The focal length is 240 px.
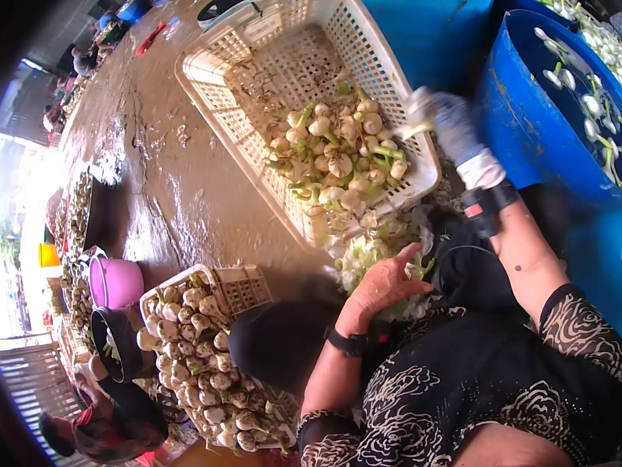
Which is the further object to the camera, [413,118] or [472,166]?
[413,118]

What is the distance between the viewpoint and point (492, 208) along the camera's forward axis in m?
0.244

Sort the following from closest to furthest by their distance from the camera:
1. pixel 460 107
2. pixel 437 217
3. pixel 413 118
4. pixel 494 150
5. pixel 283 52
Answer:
pixel 460 107
pixel 413 118
pixel 494 150
pixel 283 52
pixel 437 217

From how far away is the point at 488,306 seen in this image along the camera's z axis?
0.936ft

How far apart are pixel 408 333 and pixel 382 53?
1.670 ft

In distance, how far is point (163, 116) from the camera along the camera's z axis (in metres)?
0.979

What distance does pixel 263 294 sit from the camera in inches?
28.02

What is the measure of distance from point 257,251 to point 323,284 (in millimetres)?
254

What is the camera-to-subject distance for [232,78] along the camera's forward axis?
0.526 meters

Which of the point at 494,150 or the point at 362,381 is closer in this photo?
the point at 362,381

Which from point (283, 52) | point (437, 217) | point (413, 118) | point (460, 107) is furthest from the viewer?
point (437, 217)

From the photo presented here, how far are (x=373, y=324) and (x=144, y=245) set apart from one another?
3.375 ft

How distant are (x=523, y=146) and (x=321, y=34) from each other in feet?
1.931

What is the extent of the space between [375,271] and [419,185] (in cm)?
26.8

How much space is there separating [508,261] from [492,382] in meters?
0.184

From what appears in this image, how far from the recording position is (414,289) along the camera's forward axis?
1.042 feet

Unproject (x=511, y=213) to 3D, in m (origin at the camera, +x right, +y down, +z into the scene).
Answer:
(0.265, -0.028, 0.233)

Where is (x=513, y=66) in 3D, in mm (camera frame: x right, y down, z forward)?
(372, -332, 240)

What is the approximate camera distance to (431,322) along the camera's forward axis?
13.92 inches

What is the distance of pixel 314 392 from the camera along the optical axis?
300mm

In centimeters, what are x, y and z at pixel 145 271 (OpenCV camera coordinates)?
(-75.8, 16.3, 87.8)

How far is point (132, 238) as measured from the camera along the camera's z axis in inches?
35.82

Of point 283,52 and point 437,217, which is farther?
point 437,217
